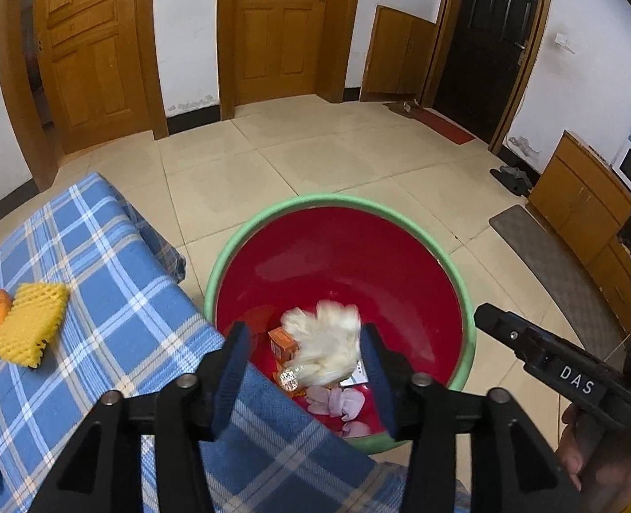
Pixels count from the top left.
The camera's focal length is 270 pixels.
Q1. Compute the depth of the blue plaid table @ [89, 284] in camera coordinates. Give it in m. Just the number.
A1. 0.172

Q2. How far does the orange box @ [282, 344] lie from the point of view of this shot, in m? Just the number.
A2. 0.385

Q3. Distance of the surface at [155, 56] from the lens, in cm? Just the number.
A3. 99.0

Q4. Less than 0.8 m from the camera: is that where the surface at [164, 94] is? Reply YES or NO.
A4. NO.

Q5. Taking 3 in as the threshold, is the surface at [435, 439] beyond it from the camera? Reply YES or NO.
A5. NO.

